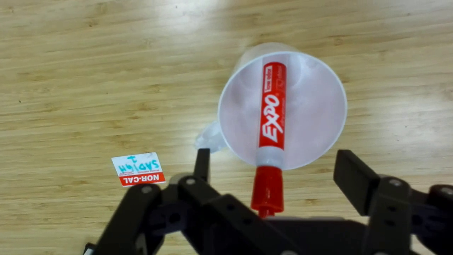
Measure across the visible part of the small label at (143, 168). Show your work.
Real size ≈ 5.2 cm
Edges: (116, 172), (161, 167)
Apparent size = √((161 − 116)² + (172 − 167)²) = 45 px
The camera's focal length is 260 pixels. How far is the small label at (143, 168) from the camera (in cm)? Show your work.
Distance from the camera = focal length × real size / apparent size = 260 × 5.2 / 45 = 30.0 cm
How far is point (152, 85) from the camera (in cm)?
23.8
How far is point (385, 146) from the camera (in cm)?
24.0
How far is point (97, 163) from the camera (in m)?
0.282
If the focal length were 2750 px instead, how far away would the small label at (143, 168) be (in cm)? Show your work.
Distance from the camera = focal length × real size / apparent size = 2750 × 5.2 / 45 = 317.8 cm
